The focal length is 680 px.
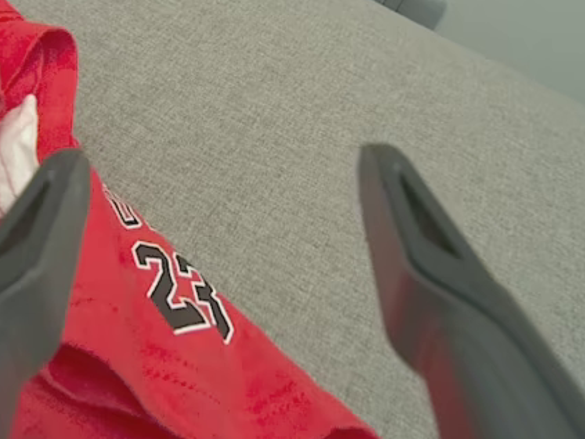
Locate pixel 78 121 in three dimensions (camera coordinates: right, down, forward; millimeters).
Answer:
(-81, -37, 251)

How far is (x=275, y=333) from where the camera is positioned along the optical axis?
0.23 meters

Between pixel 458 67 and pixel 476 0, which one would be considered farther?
pixel 476 0

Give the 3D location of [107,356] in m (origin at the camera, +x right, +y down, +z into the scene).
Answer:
(-0.040, 0.029, 0.149)

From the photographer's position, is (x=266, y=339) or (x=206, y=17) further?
(x=206, y=17)

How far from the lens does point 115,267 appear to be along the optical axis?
0.17 meters

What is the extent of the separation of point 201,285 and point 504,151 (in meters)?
0.19

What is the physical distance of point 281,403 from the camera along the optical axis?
0.20 meters

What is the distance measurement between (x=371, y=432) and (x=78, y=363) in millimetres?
84

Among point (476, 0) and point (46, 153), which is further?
point (476, 0)

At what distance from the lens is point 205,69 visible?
0.967 feet

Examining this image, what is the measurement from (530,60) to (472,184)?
45.3 centimetres

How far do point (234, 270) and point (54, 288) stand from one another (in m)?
0.15

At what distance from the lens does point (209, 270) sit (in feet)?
0.77

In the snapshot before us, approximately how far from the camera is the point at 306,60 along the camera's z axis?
1.082ft

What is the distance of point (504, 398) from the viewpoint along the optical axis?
2.89 inches

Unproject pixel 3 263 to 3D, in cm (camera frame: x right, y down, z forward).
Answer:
(-3.5, 0.6, 8.1)

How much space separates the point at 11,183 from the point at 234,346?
3.05 inches

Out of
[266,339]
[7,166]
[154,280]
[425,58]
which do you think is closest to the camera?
[7,166]

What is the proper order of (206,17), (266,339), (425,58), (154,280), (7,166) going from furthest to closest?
(425,58), (206,17), (266,339), (154,280), (7,166)

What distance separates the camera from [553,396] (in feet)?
0.24

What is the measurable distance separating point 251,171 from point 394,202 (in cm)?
17.7

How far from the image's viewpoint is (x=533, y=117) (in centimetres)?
37.4
